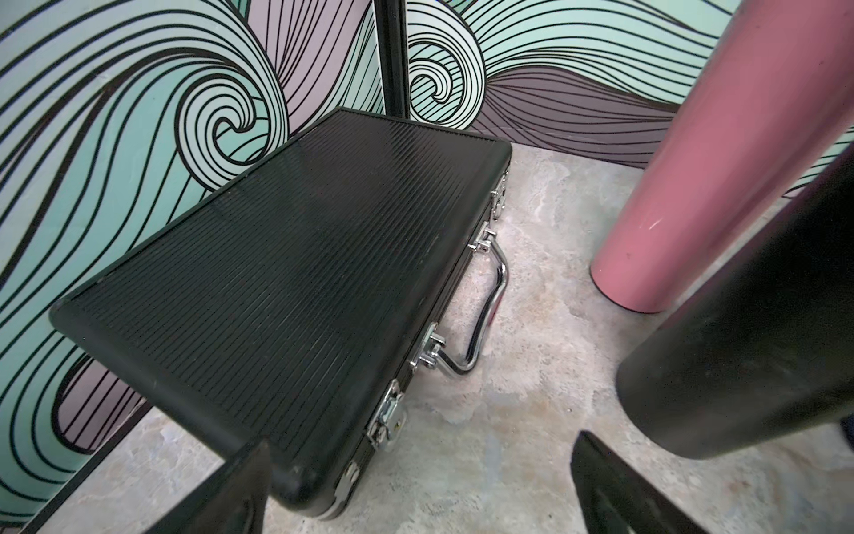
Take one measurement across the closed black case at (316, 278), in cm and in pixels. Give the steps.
Actual span ≈ 28.7 cm
Edges: (181, 426), (454, 129)
Span in the image = √((454 − 181)² + (426 − 129)²) = 403 px
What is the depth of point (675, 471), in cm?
17.4
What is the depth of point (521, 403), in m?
0.200
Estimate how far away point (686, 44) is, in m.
0.312
